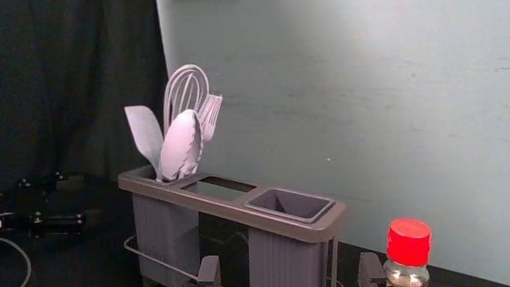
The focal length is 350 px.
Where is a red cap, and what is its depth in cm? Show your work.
Position in the image: (408, 234)
Edge pixels: (407, 265), (410, 219)
Span in pixels = sqrt((410 - 407)**2 + (265 - 219)**2) = 46 px
Real span ~ 3.5 cm
Distance from the camera = focal length * real span / span in pixels = 350 * 3.5 / 46 = 26.6 cm
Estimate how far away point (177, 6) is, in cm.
97.9
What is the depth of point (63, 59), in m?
0.84
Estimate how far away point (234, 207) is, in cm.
28.7
